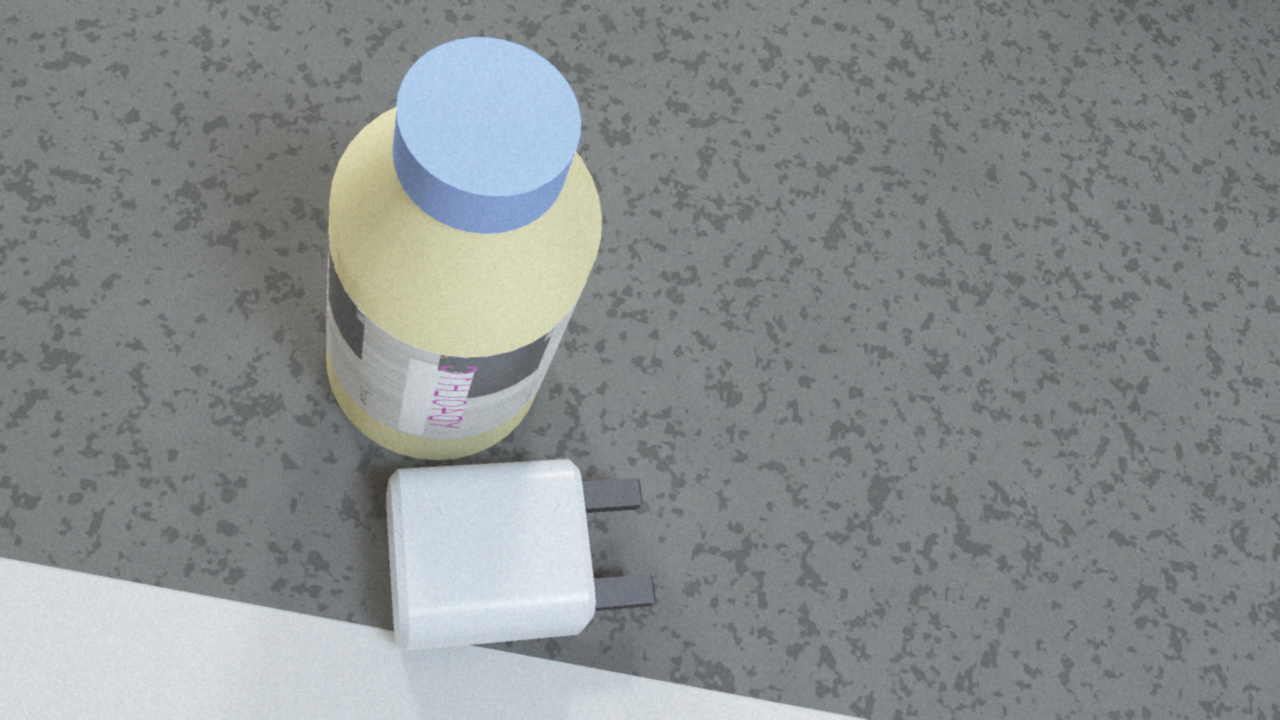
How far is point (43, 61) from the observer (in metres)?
0.312

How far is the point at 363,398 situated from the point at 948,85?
19.7 centimetres

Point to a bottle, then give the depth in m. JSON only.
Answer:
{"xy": [457, 249], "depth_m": 0.220}

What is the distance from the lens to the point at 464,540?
0.269 m

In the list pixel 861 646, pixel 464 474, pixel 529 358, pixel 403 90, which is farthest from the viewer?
pixel 861 646

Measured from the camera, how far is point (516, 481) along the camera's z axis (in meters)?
0.276

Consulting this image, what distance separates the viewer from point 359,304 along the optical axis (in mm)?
238

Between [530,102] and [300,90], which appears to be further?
[300,90]

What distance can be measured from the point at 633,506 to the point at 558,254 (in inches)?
3.16

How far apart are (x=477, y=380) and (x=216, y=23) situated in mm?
138

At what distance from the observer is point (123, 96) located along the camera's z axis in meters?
0.314

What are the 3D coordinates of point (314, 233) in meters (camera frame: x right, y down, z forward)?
(-0.078, -0.030, 0.312)

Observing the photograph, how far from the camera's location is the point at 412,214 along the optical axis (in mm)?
219

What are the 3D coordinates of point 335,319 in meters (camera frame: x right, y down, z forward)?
(-0.061, -0.008, 0.260)

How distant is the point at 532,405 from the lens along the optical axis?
1.010ft

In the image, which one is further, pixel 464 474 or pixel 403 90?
pixel 464 474

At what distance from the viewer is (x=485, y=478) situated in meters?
0.275

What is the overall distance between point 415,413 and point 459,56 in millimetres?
85
